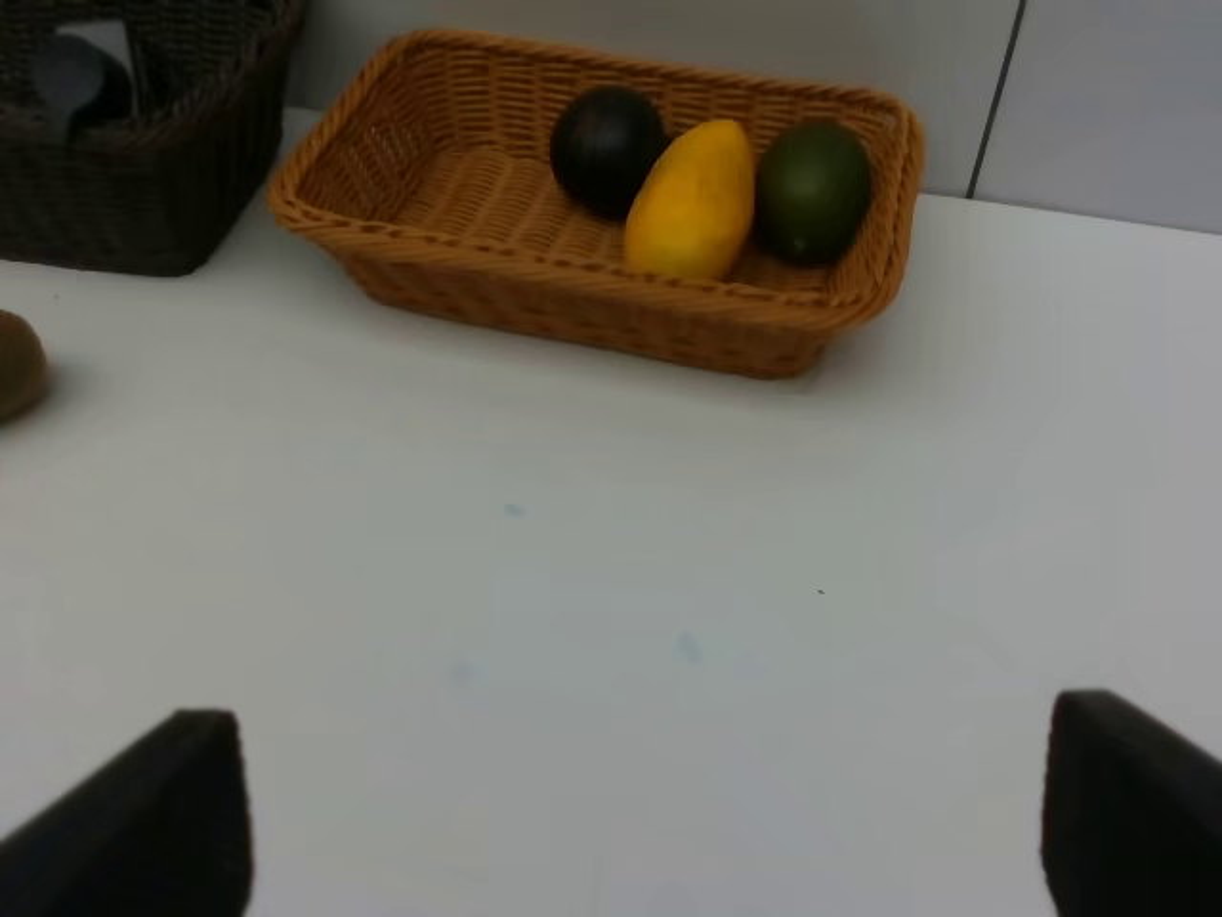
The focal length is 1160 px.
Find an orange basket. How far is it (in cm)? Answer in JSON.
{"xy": [422, 182], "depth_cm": 65.0}
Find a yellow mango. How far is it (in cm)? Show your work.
Position in the image: (690, 220)
Endpoints: (642, 190), (754, 206)
Apparent size = √((754 - 642)² + (206 - 190)²) = 113 px
True size ≈ 5.5 cm
Distance from the camera = focal length · true size / apparent size = 1160 · 5.5 / 113 = 56.5 cm
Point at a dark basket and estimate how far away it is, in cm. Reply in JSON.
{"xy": [146, 191], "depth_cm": 55.4}
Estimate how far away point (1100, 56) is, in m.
0.586
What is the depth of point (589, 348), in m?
0.566
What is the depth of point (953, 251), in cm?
63.0
